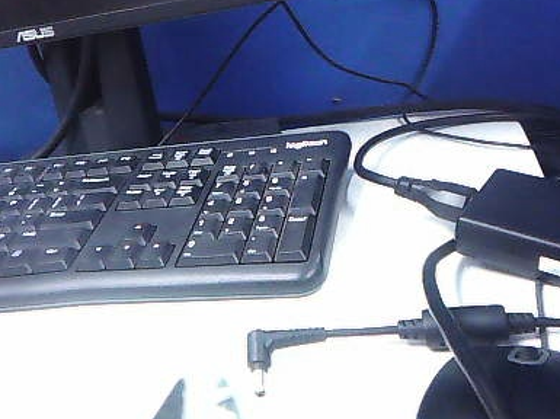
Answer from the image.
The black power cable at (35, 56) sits 532 mm from the camera.
